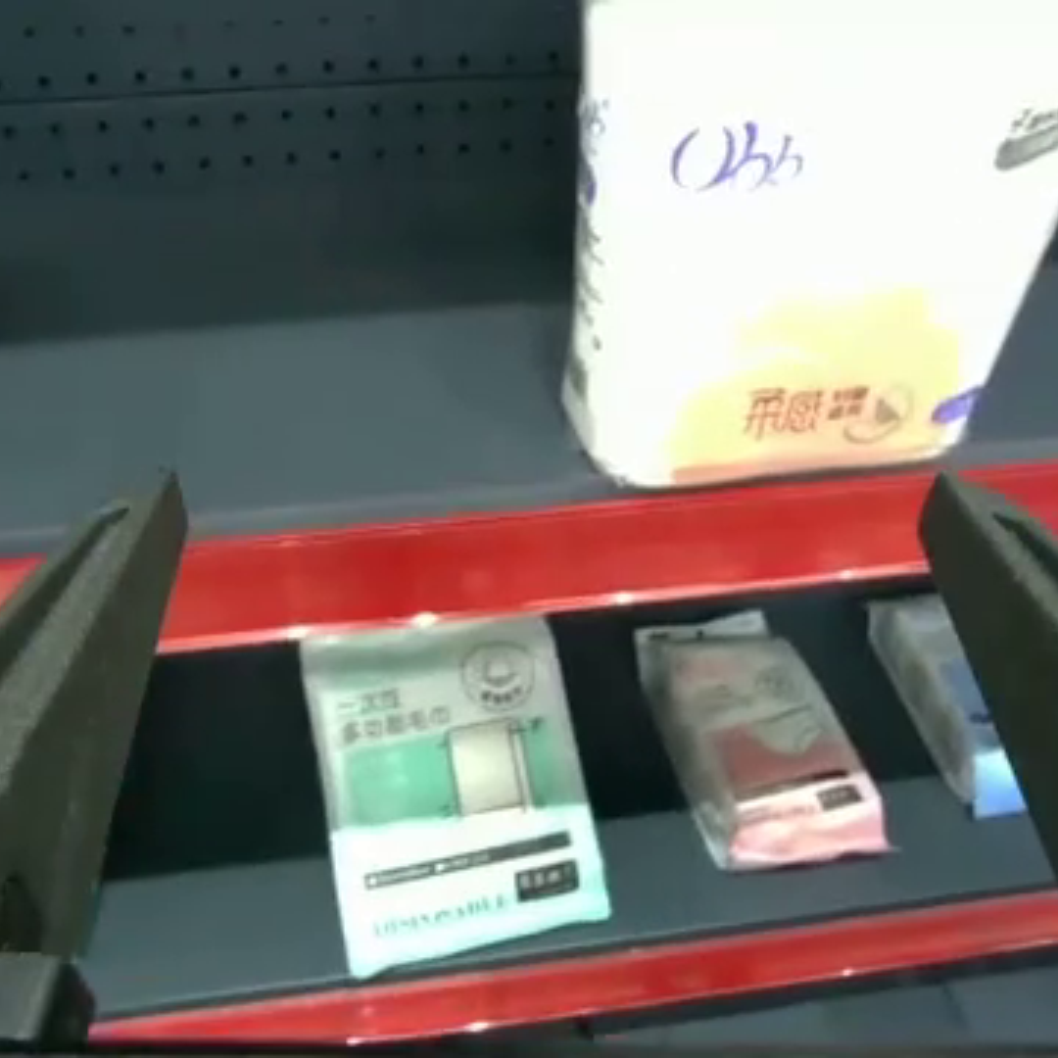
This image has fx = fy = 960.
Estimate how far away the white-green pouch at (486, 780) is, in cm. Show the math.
Actual size: about 16.3 cm
Endpoints: (327, 810), (578, 764)
Size in the image = sqrt((578 - 327)^2 + (810 - 764)^2) = 255 px
Depth = focal length * actual size / size in the image = 960 * 16.3 / 255 = 61.4 cm
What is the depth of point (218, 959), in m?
0.593
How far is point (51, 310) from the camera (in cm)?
43.3
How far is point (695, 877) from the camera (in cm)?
64.7
